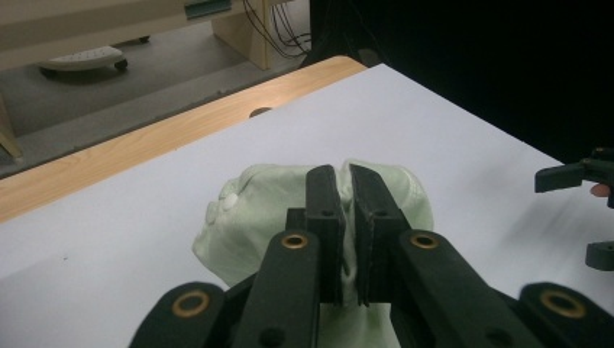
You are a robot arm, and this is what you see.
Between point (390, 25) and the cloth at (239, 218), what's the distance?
It's about 103.3 cm.
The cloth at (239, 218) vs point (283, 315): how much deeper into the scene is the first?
Around 6.5 cm, I think.
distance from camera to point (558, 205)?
37.3 cm, roughly.
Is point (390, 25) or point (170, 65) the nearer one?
Point (390, 25), I think.
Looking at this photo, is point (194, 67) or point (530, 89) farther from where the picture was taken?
Point (194, 67) is more distant.
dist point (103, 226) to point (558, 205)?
I'd say 51.4 cm.
